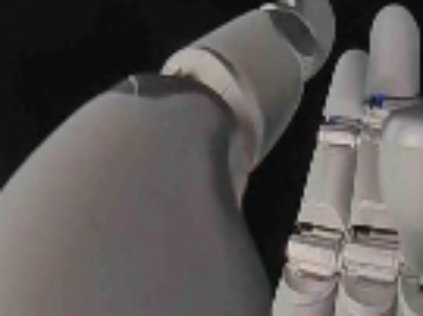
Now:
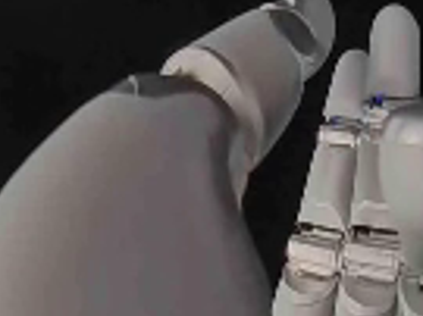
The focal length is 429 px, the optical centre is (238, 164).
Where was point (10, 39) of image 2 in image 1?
[18, 16]
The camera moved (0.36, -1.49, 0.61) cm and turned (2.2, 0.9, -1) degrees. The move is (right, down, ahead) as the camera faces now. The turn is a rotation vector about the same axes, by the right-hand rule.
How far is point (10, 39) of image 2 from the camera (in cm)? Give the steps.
In image 1: (18, 16)
Lens distortion: too large to triangulate
Estimated depth ≈ 69.2 cm
